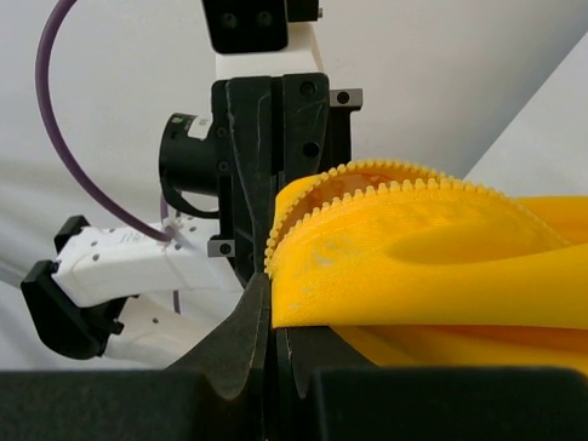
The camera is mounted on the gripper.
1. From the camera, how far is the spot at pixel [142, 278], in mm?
Its depth is about 417 millimetres.
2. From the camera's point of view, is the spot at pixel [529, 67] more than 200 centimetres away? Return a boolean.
false
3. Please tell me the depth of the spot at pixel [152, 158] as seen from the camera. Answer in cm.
Around 80.5 centimetres.
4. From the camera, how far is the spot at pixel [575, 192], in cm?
Looks like 52.5 centimetres.
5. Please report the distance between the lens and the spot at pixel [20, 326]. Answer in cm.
Around 97.4 centimetres.
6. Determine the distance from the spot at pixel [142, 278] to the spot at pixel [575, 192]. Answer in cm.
It's about 46.2 centimetres.
